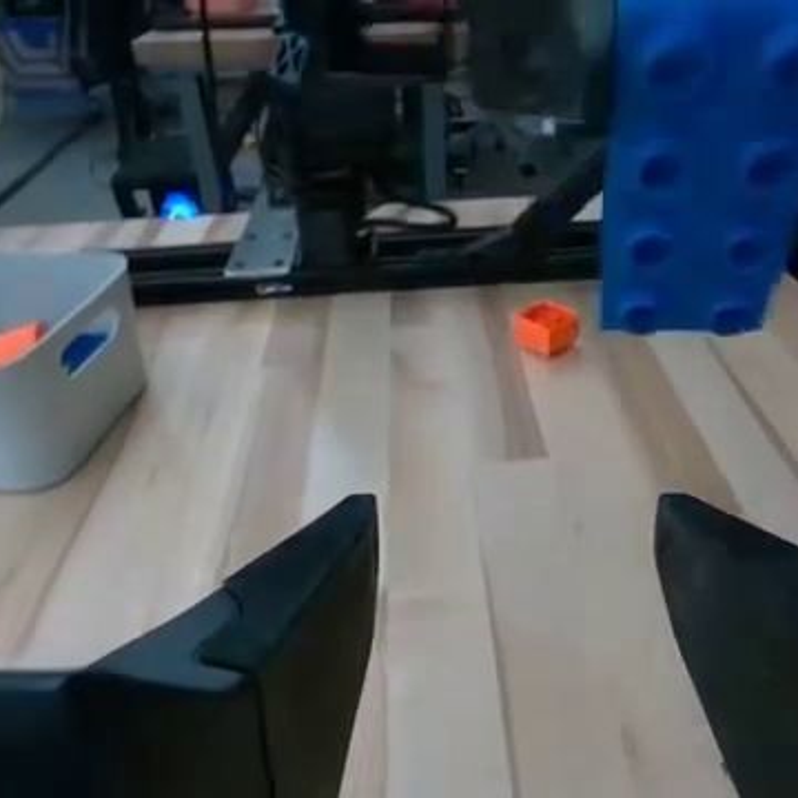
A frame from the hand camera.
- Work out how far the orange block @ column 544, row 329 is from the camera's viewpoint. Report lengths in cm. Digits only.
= 46.9
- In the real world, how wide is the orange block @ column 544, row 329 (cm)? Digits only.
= 4.3
